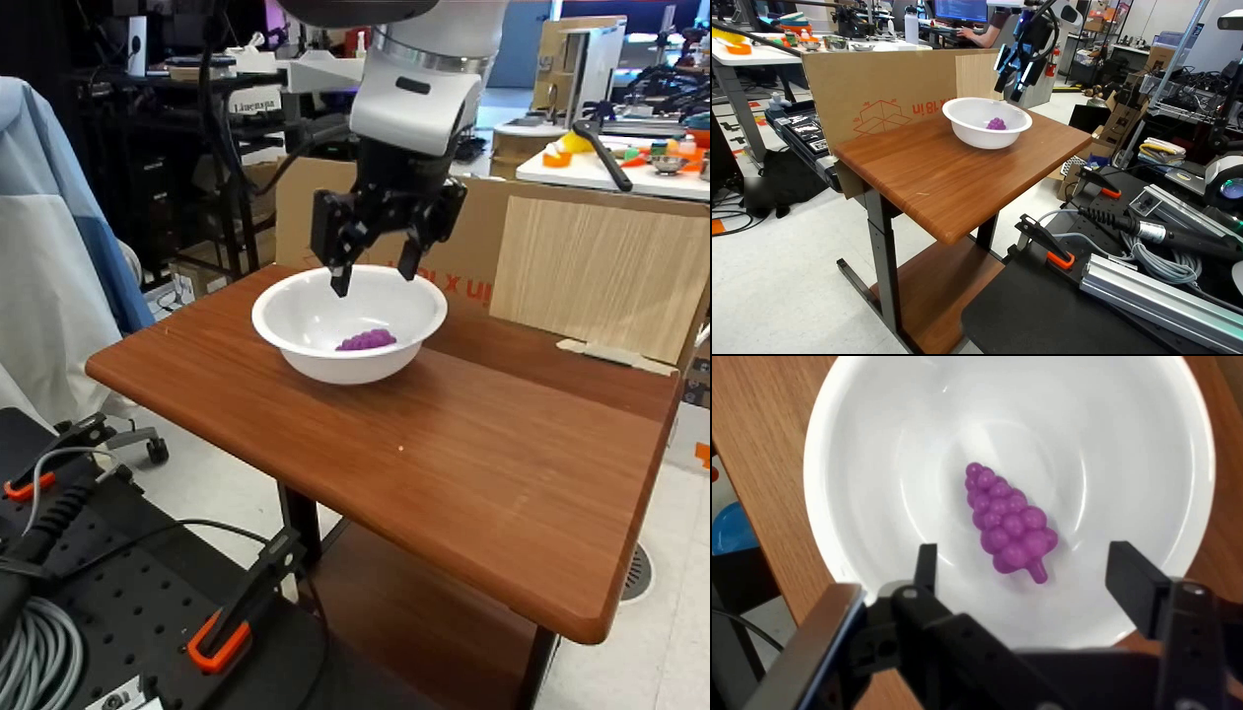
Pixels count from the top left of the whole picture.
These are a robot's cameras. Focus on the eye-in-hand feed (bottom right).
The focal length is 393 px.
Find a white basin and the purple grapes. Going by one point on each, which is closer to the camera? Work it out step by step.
White basin: pixel (831, 484), depth ≈ 21.0 cm
Purple grapes: pixel (1012, 523), depth ≈ 23.7 cm
Depths: 21.0 < 23.7
Closer to the camera: white basin
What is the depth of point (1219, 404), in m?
0.273
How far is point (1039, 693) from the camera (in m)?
0.072
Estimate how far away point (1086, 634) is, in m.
0.207
